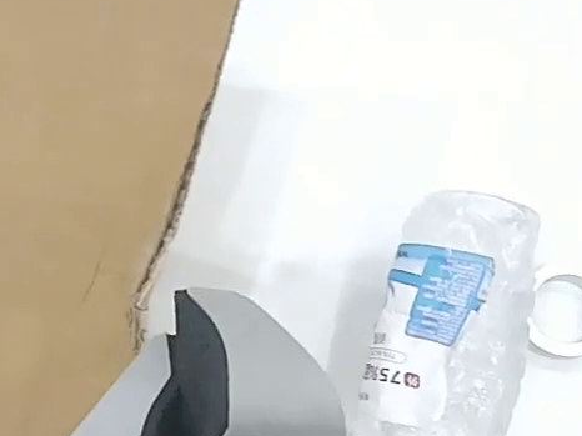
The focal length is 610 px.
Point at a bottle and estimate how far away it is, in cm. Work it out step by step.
Position in the image: (443, 371)
Edge pixels: (373, 337), (520, 375)
Apparent span = √((520 − 373)² + (375 − 337)²) = 152 px
Physical span ≈ 7.3 cm
Distance = focal length × physical span / apparent span = 610 × 7.3 / 152 = 29.3 cm
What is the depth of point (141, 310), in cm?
19.3
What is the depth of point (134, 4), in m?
0.203
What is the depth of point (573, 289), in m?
0.321
